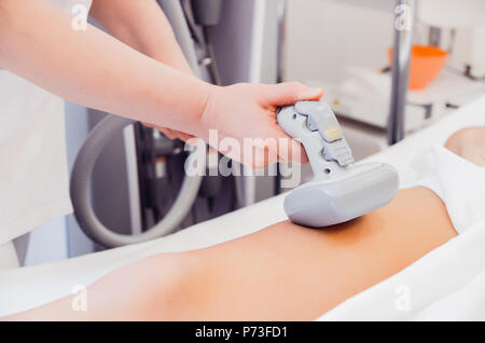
Prompt: Tell me how long the device head is, end to end.
Response: 12.8 centimeters

Prompt: What's the massage device handpiece's width?
Response: 13.9 centimeters

Prompt: The device head and the orange object in background: which of them is farther from the lens?
Response: The orange object in background

Prompt: 20 centimeters: is the orange object in background wider than that? Answer yes or no.
Response: No

Prompt: dist the device head seen at (342,195) to the orange object in background seen at (424,65)?
Response: 100.3 centimeters

